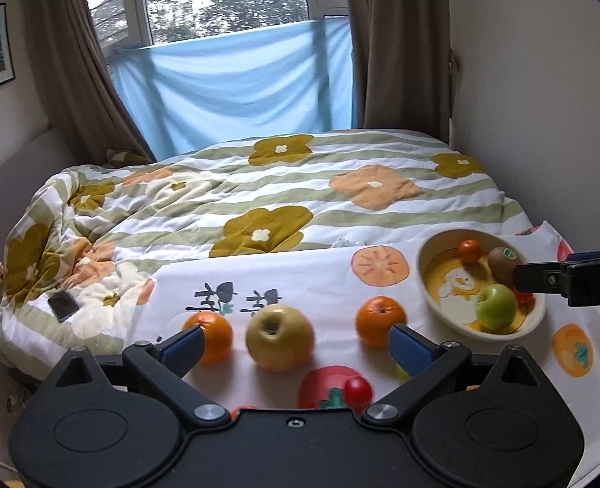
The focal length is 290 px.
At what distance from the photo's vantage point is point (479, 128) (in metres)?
1.123

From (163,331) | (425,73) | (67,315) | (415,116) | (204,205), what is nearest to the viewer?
(163,331)

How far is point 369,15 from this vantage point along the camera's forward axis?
108.1 centimetres

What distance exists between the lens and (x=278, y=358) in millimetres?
274

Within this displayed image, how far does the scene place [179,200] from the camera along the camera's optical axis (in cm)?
99.4

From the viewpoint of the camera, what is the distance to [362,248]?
1.464ft

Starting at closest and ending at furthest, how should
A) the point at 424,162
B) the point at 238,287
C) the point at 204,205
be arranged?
the point at 238,287
the point at 204,205
the point at 424,162

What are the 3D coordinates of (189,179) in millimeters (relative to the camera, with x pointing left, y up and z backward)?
(439, 262, -1094)

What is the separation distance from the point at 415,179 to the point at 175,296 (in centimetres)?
87.2

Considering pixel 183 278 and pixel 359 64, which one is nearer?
pixel 183 278

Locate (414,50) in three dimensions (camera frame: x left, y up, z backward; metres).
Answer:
(-0.583, 0.998, -1.176)

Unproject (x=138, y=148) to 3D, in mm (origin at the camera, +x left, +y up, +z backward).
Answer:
(943, 577, -1476)

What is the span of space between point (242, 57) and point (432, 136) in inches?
44.39

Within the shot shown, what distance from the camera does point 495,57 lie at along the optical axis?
2.741 ft

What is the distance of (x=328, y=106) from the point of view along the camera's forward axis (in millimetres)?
1542

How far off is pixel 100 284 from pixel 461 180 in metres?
1.229

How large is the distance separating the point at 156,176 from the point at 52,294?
0.640 metres

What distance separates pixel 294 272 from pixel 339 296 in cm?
7.7

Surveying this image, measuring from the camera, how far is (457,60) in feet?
3.635

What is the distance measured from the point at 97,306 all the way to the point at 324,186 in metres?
0.786

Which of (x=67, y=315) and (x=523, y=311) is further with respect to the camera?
(x=67, y=315)

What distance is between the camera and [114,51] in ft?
3.704

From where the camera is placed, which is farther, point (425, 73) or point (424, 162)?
point (425, 73)
